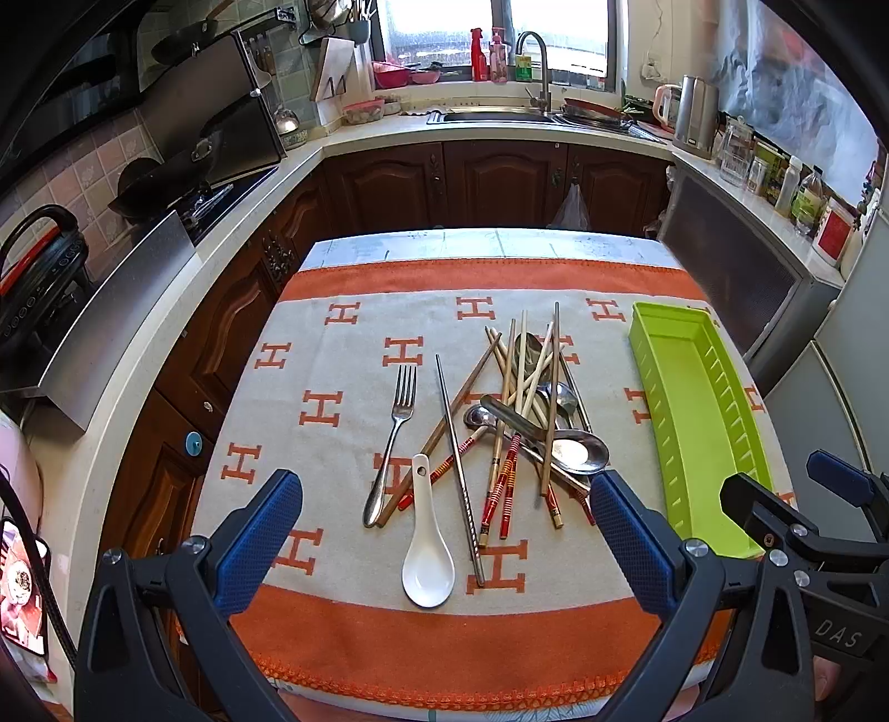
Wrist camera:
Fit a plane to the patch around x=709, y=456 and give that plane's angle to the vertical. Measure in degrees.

Roughly 90 degrees.

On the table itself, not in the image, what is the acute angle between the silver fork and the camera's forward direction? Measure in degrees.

Roughly 12 degrees.

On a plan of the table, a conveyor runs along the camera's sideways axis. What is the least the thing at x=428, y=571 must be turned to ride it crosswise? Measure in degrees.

Roughly 6 degrees.

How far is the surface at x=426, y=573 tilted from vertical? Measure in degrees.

Roughly 80 degrees.

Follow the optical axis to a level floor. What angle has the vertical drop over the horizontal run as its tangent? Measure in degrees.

Roughly 49 degrees.

